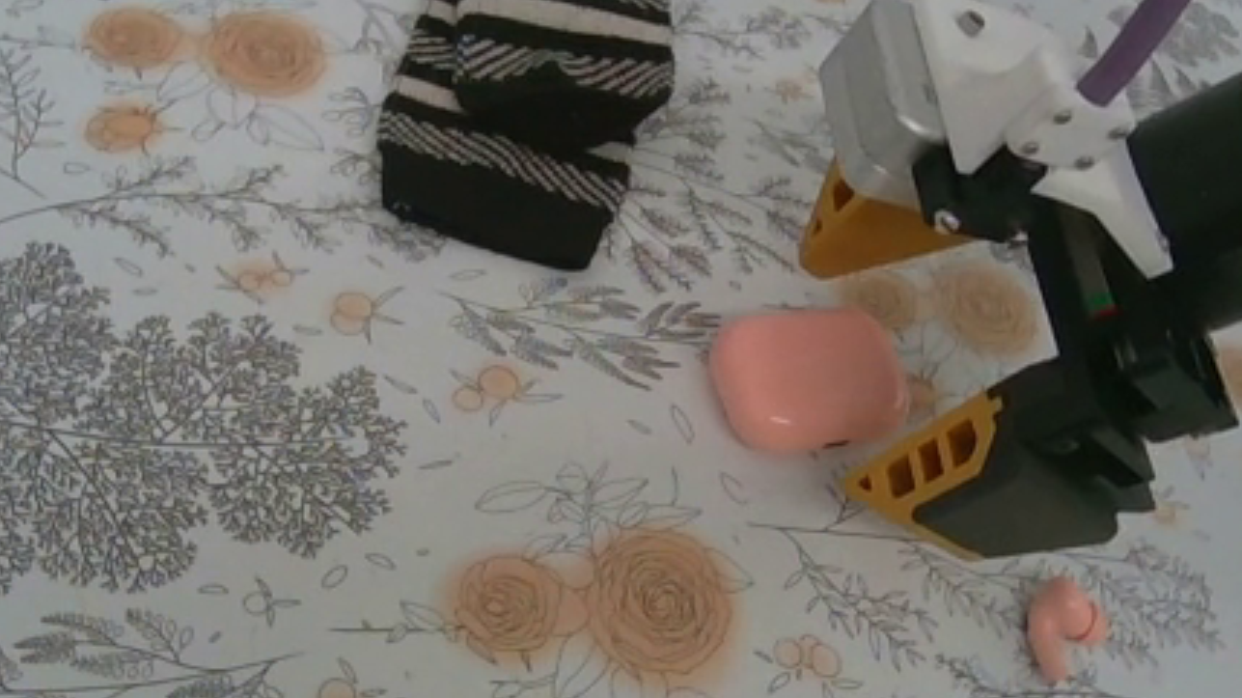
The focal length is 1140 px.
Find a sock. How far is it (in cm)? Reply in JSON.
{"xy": [534, 53], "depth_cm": 39.9}
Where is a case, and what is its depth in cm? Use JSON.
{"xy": [803, 377], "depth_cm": 33.8}
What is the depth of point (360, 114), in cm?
37.5
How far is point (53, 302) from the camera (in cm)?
31.1
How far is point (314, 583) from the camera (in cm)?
28.8
